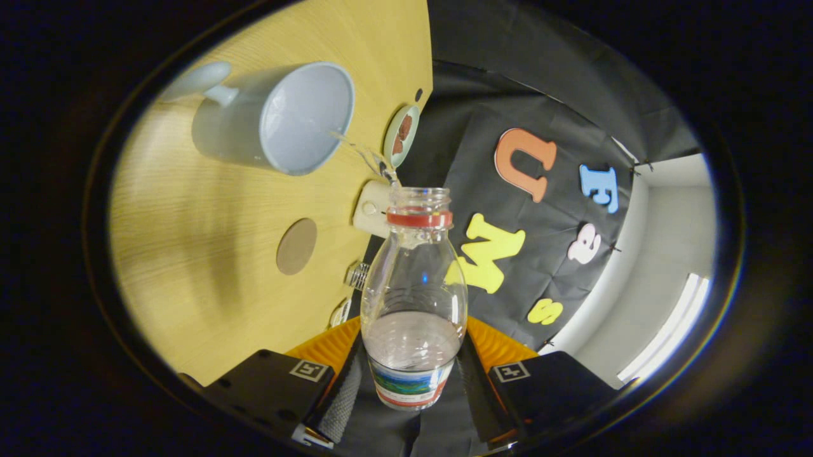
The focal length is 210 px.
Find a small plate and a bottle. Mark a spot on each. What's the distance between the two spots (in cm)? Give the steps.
Small plate: pixel (410, 110), depth ≈ 47.1 cm
Bottle: pixel (413, 296), depth ≈ 9.1 cm
Gap across the image ≈ 42.8 cm
Depth gap = 47.1 − 9.1 = 38.0 cm
Distance = √(gap across the image² + depth gap²) = √(42.8² + 38.0²) = 57.2 cm
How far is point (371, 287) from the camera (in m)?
0.099
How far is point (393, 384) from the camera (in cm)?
9.6
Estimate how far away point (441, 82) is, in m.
0.655
